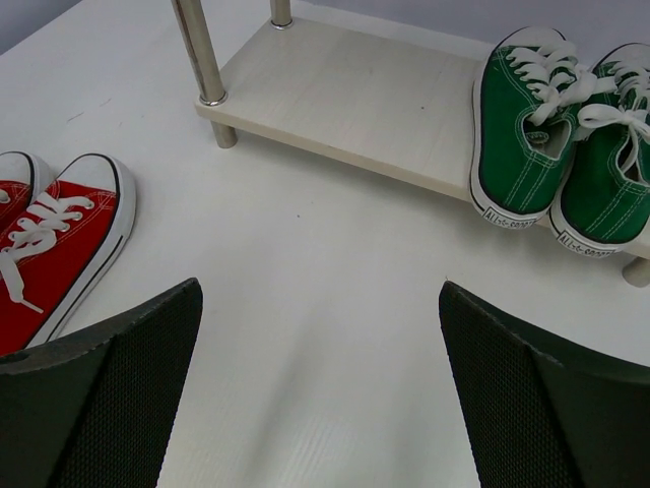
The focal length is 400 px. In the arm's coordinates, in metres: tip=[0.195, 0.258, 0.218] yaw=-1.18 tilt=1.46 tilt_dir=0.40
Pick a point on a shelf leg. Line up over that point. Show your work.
Shelf leg: at (226, 132)
Going straight down, the gripper lands at: (334, 407)
Gap right in the image ~ -0.121 m
Gap up in the image ~ 0.290 m
Image right, in the arm's axes = (cos(yaw), sin(yaw)) = (cos(-1.18), sin(-1.18)) = (0.381, -0.925)
Image up, in the arm's axes = (-sin(yaw), cos(yaw)) = (0.925, 0.381)
Move = gap right * image right + gap up * image up = -0.121 * (0.381, -0.925) + 0.290 * (0.925, 0.381) = (0.222, 0.222) m
New position = tip + move = (0.195, 0.258) + (0.222, 0.222) = (0.417, 0.480) m
Distance to move = sqrt(0.222**2 + 0.222**2) = 0.314 m
Lined up already (within 0.02 m)? 0.314 >= 0.02, so no
